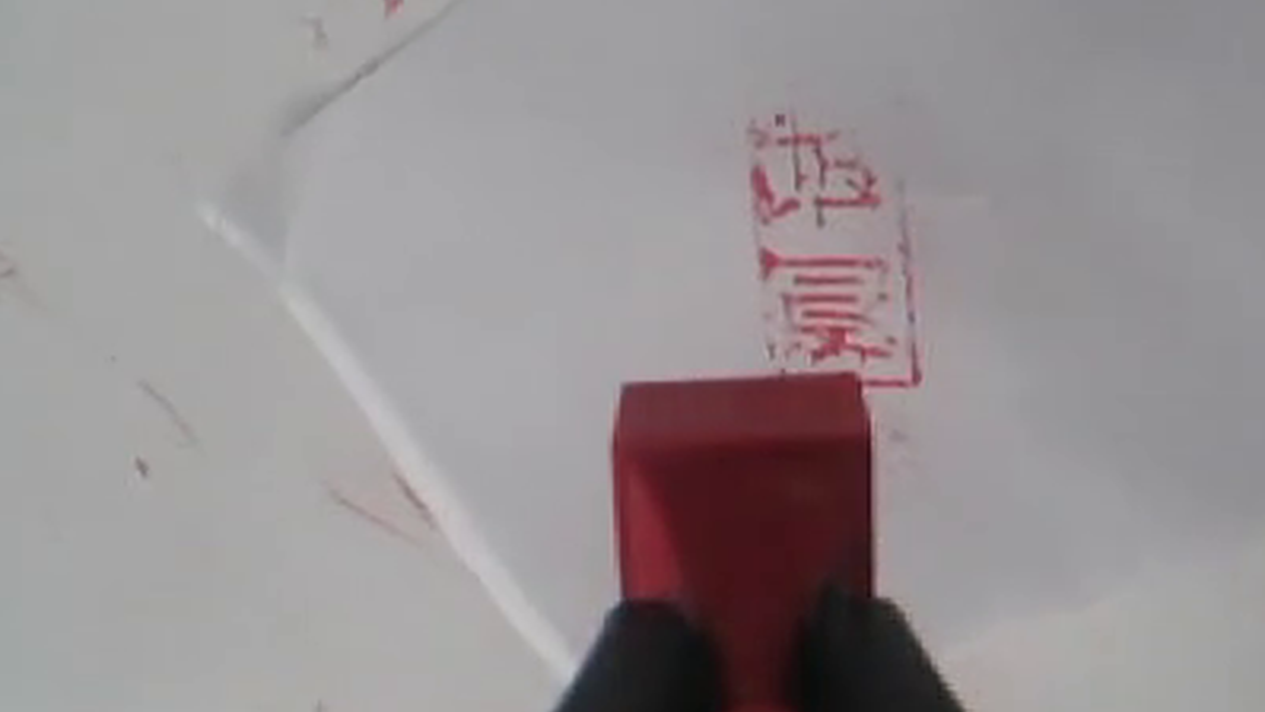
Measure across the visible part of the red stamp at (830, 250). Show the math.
True span ≈ 1.9 cm
Edge pixels: (757, 258), (905, 243)
Span in pixels = √((905 − 757)² + (258 − 243)²) = 149 px
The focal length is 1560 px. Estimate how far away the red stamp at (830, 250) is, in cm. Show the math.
Depth = focal length × true span / span in pixels = 1560 × 1.9 / 149 = 19.9 cm
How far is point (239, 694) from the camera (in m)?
0.247
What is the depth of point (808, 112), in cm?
18.9
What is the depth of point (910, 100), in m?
0.185
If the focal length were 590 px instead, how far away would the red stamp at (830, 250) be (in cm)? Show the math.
Depth = focal length × true span / span in pixels = 590 × 1.9 / 149 = 7.5 cm
